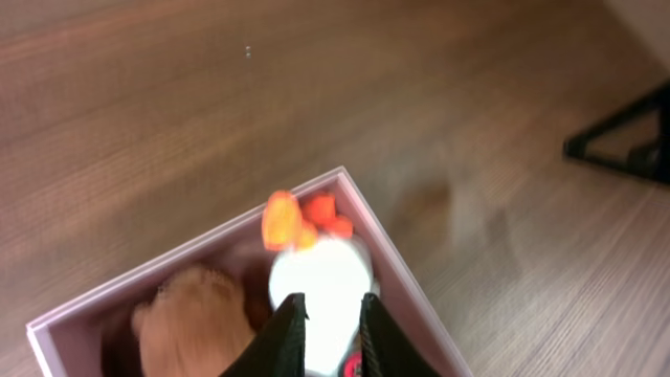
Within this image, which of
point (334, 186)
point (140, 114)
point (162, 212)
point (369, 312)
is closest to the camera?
point (369, 312)

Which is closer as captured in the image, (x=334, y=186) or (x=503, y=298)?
(x=334, y=186)

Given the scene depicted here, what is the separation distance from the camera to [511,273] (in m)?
0.35

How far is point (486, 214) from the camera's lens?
367mm

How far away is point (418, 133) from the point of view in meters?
0.38

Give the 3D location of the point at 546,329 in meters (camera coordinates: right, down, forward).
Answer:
(0.215, 0.143, 0.343)

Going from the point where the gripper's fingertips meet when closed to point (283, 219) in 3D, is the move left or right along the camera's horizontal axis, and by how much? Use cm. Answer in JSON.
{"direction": "left", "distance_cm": 3.1}

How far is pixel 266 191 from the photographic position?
30.9cm

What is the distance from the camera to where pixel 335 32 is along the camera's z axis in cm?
39.0

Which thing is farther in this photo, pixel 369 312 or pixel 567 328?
pixel 567 328

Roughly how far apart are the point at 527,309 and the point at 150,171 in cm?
38.4

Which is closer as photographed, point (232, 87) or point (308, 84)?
point (232, 87)

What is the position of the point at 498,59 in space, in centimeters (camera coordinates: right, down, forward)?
(21.9, -17.4, 45.2)

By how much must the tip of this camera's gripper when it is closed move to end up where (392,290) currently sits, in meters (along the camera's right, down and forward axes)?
(0.045, 0.045, 0.168)

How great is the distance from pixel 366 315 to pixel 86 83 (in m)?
0.34

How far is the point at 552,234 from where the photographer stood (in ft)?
1.26

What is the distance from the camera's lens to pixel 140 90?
308 millimetres

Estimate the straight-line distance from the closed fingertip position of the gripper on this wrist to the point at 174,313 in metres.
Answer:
0.14

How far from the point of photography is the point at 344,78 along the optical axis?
1.223 ft

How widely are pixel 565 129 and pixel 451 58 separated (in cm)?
18.0

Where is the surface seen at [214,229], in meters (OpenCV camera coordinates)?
(-0.103, 0.034, 0.286)

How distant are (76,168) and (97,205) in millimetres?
37

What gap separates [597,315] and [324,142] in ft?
1.15

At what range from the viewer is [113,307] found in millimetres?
238

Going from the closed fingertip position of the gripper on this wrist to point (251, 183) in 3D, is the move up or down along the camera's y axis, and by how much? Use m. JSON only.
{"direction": "up", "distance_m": 0.039}

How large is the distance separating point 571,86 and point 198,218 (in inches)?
20.35

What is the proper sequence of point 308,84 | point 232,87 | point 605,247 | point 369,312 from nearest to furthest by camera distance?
point 369,312
point 232,87
point 308,84
point 605,247
